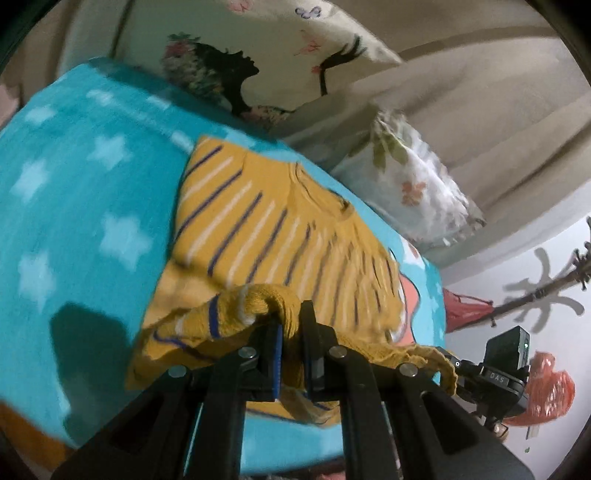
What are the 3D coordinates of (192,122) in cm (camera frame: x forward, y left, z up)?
(28.1, 15.0, 18.8)

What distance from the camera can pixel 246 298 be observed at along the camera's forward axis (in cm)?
11.3

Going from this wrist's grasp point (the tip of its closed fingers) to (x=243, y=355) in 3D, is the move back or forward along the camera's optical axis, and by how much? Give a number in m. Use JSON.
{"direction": "back", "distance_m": 0.054}

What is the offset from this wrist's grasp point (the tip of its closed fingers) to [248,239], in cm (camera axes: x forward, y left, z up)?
(10.6, 4.6, 4.3)

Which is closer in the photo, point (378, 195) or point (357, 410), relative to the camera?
point (357, 410)

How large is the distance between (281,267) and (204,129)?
9.27 inches

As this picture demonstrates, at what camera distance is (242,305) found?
113mm

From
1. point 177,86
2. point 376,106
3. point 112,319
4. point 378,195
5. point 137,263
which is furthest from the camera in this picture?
point 378,195

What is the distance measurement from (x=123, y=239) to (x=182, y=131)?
0.586 ft

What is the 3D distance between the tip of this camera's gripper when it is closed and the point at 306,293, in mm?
135

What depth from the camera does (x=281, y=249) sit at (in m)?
0.266

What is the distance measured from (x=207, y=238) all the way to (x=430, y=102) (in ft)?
1.464

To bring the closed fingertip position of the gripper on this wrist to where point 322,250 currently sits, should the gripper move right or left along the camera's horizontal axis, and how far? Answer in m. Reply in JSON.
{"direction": "right", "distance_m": 0.042}

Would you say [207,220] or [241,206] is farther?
[241,206]

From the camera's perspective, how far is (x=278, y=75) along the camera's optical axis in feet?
0.792

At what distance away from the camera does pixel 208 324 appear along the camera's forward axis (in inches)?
4.68

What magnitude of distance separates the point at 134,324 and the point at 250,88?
0.328m

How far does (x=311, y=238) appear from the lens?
1.016ft

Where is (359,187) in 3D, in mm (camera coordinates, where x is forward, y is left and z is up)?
(485, -151, 137)

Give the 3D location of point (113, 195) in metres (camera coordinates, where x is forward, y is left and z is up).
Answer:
(0.182, 0.191, 0.055)

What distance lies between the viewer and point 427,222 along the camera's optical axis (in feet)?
1.721

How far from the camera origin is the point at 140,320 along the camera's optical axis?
0.546ft

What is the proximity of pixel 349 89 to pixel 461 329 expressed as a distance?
47.86 inches

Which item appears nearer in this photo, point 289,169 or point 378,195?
point 289,169

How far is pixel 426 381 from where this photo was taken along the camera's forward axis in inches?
2.32

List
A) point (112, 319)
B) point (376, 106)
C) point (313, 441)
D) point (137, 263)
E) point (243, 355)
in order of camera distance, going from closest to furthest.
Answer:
point (243, 355)
point (112, 319)
point (137, 263)
point (313, 441)
point (376, 106)

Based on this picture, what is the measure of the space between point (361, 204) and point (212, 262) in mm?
400
